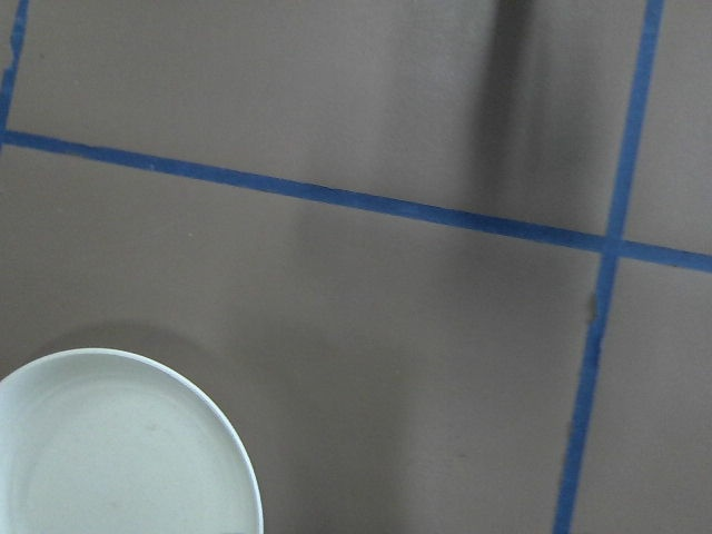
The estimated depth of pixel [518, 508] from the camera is 30.7 centimeters.
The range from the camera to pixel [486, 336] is 31.1 centimeters.
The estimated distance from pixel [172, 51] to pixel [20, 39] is 10.8 centimeters.
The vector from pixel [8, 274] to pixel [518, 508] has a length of 36.0 centimeters.
